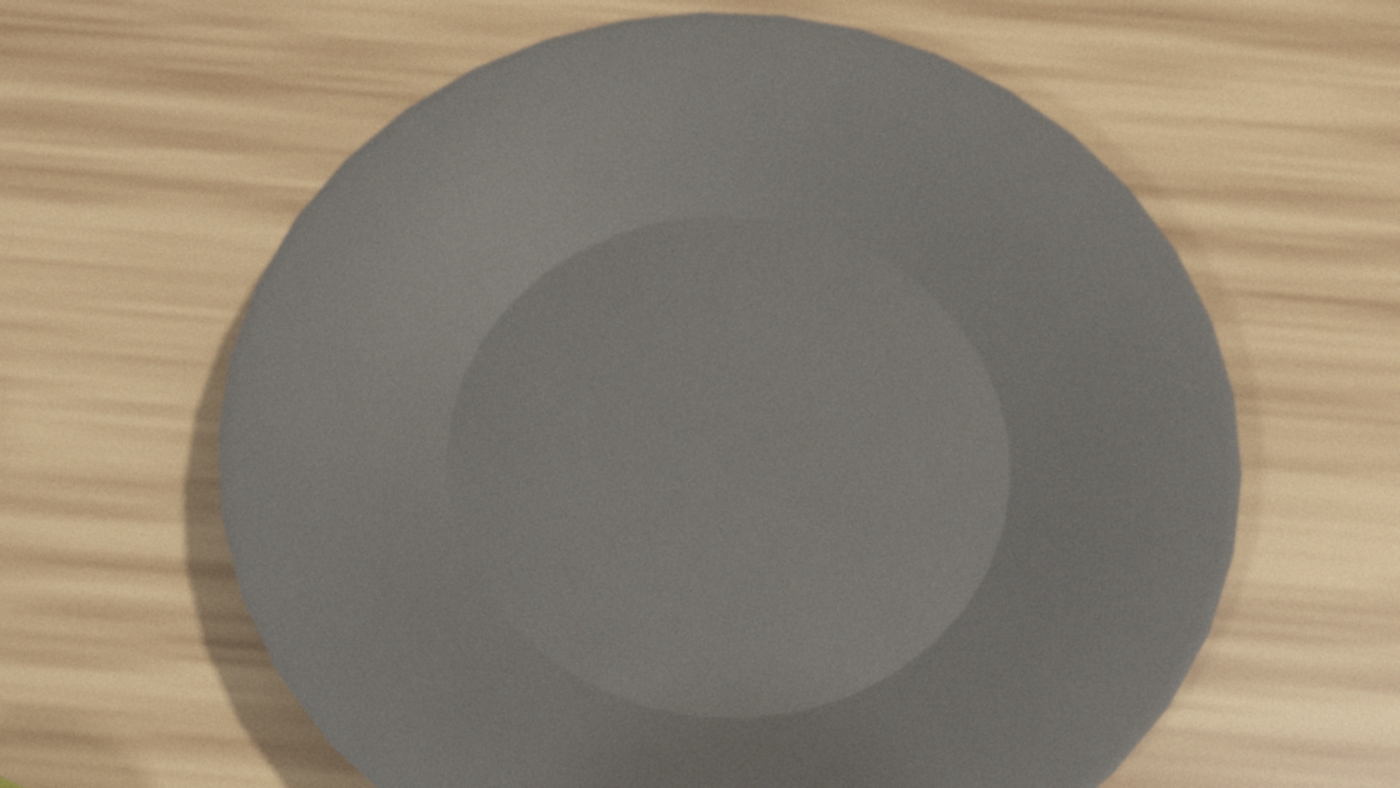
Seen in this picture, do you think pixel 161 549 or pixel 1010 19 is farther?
pixel 1010 19

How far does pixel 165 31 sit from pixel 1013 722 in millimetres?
253

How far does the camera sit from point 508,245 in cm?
47.8

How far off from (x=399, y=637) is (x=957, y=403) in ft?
0.42

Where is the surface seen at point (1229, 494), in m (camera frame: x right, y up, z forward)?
(0.105, -0.020, 0.439)

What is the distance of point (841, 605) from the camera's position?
1.454 feet

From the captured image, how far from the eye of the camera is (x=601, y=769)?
1.373 feet

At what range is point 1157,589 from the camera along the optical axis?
0.43 metres

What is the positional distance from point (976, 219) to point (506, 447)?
0.373ft

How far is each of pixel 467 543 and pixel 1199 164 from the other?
7.42 inches

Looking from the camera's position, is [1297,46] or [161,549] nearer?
[161,549]

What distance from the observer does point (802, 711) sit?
432mm

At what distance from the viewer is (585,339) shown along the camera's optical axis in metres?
0.47

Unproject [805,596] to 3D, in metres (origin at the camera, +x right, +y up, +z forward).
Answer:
(0.021, -0.041, 0.444)

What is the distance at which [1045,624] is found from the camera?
43.6 centimetres

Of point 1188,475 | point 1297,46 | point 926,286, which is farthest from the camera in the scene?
point 1297,46

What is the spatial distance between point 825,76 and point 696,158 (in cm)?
3.4

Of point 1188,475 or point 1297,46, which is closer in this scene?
point 1188,475

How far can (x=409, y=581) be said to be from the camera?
438 millimetres

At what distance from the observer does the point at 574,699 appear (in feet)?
1.41

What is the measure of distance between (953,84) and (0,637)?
23.2 cm

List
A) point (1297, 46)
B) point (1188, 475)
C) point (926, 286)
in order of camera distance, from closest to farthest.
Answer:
point (1188, 475) → point (926, 286) → point (1297, 46)

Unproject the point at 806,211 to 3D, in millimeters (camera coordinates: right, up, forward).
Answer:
(23, 40, 487)
